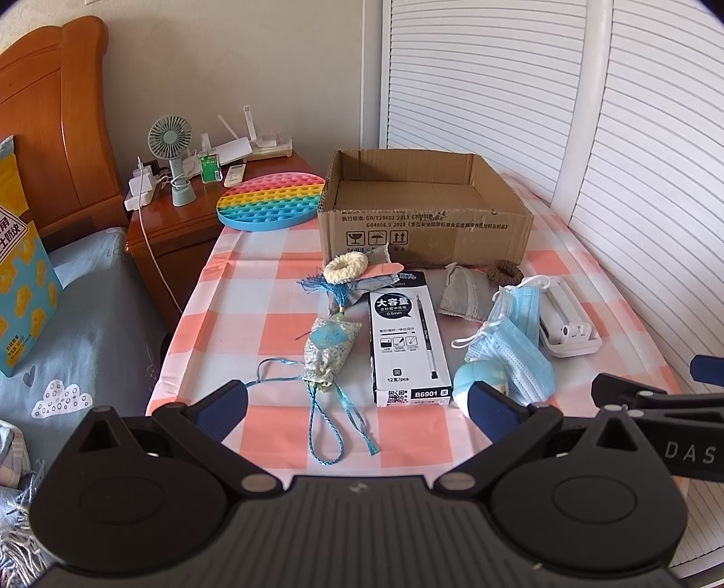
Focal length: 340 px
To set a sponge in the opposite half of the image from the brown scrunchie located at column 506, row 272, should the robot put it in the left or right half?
left
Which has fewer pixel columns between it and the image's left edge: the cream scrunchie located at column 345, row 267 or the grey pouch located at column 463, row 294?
the cream scrunchie
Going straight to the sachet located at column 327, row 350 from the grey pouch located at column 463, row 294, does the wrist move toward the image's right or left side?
left
